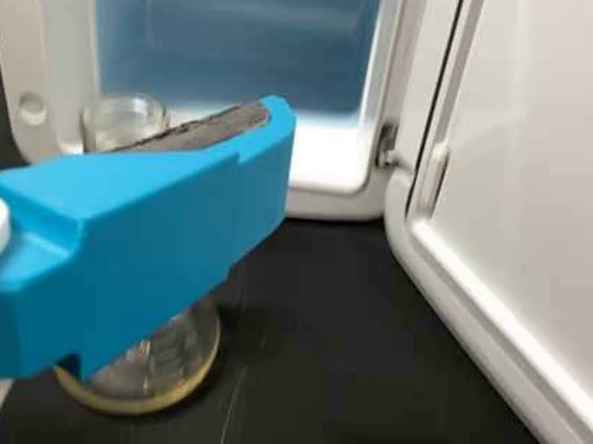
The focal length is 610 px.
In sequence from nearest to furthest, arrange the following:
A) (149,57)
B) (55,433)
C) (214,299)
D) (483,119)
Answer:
(55,433)
(483,119)
(214,299)
(149,57)

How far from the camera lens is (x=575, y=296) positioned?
0.861 feet

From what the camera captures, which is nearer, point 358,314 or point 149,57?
point 358,314

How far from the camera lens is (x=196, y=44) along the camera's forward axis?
556mm

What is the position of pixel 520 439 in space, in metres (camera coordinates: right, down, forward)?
(0.100, 0.097, 0.293)

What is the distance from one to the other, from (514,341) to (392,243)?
10.9cm

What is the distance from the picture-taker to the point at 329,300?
352mm

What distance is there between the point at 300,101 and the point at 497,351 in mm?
260

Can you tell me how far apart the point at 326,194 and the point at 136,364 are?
0.566ft

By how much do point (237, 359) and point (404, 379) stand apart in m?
0.083

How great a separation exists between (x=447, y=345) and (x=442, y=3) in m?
0.176

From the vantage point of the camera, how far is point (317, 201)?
40.6cm

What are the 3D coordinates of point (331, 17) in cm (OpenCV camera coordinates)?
(3.1, -18.1, 54.3)

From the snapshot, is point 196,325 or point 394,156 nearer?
point 196,325

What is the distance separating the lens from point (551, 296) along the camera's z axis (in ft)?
0.899

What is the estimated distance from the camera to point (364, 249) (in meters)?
0.393

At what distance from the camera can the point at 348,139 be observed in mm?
457

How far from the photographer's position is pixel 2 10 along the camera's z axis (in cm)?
34.4

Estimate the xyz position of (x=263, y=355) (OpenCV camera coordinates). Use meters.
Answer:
(-0.017, 0.067, 0.313)

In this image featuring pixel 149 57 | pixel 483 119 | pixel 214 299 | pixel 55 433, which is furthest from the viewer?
pixel 149 57

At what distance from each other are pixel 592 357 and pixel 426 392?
7.9 cm

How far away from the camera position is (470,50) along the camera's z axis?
0.303 m

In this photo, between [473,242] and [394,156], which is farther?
[394,156]
